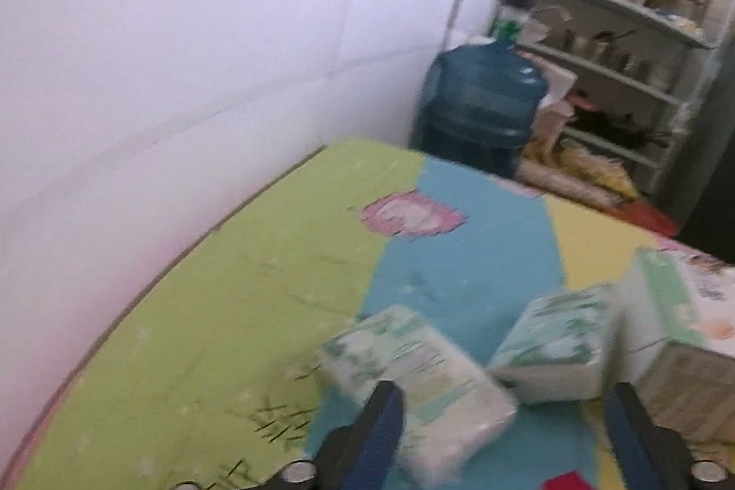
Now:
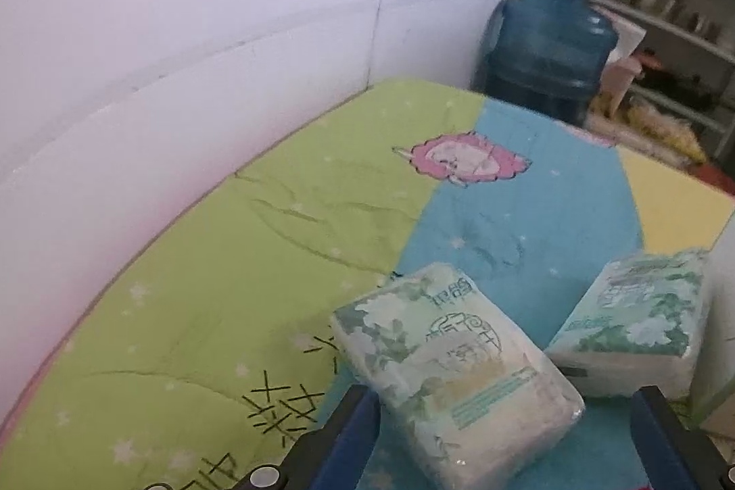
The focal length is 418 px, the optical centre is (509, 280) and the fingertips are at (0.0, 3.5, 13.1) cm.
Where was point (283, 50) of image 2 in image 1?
[251, 118]
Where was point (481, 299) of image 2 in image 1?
[433, 331]
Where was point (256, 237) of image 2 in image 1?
[242, 288]
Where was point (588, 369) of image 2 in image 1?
[518, 379]
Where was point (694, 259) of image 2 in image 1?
[601, 291]
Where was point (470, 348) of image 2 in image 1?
[427, 367]
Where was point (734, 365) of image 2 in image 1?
[637, 370]
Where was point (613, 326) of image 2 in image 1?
[536, 346]
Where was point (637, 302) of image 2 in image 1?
[554, 327]
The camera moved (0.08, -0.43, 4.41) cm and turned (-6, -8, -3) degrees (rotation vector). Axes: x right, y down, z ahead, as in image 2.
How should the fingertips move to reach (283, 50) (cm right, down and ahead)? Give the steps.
In image 1: (251, 118)
Lens distortion: too large to triangulate
Depth ≈ 22.2 cm
Right of the camera ≈ -15.3 cm
Down from the camera ≈ -15.7 cm
From the fingertips = (right, down, depth) - fingertips = (-15.3, -15.7, 22.2) - (0.0, 3.5, 13.1) = (-15.3, -19.2, 9.1) cm
Between the fingers? no
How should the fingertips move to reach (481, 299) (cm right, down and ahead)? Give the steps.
In image 1: (433, 331)
Lens distortion: too large to triangulate
Depth ≈ 14.5 cm
Right of the camera = (x - centre x) · depth / focal length = (481 - 509) · 14.5 / 418 = -1.0 cm
Down from the camera = (y - centre y) · depth / focal length = (299 - 280) · 14.5 / 418 = 0.7 cm
From the fingertips = (right, down, depth) - fingertips = (-1.0, 0.7, 14.5) - (0.0, 3.5, 13.1) = (-1.0, -2.8, 1.4) cm
Between the fingers? no
